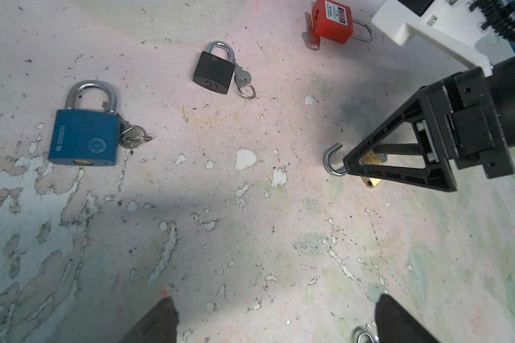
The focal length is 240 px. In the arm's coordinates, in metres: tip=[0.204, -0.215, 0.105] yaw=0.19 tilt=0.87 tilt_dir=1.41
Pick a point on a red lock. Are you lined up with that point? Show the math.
Red lock: at (332, 21)
Going straight down, the gripper lands at: (222, 285)
Error right in the picture ≈ 0.108 m
Error up in the picture ≈ 0.266 m
Picture right, in the arm's axes = (cos(yaw), sin(yaw)) = (cos(0.19), sin(0.19)) = (0.982, 0.189)
Picture up, in the arm's axes = (-sin(yaw), cos(yaw)) = (-0.189, 0.982)
Move = error right * picture right + error up * picture up = 0.108 * (0.982, 0.189) + 0.266 * (-0.189, 0.982) = (0.056, 0.282) m
Target = tip + move = (0.204, -0.215) + (0.056, 0.282) = (0.260, 0.067) m
Distance to move = sqrt(0.056^2 + 0.282^2) = 0.288 m
Lined up (within 0.02 m)? 0.288 >= 0.02, so no
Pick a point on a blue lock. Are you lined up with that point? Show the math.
Blue lock: at (86, 137)
Going straight down, the gripper lands at: (222, 285)
Error right in the picture ≈ -0.102 m
Error up in the picture ≈ 0.093 m
Picture right, in the arm's axes = (cos(yaw), sin(yaw)) = (cos(0.19), sin(0.19)) = (0.982, 0.189)
Picture up, in the arm's axes = (-sin(yaw), cos(yaw)) = (-0.189, 0.982)
Move = error right * picture right + error up * picture up = -0.102 * (0.982, 0.189) + 0.093 * (-0.189, 0.982) = (-0.118, 0.072) m
Target = tip + move = (0.204, -0.215) + (-0.118, 0.072) = (0.086, -0.143) m
Distance to move = sqrt((-0.118)^2 + 0.072^2) = 0.138 m
Lined up (within 0.02 m)? 0.138 >= 0.02, so no
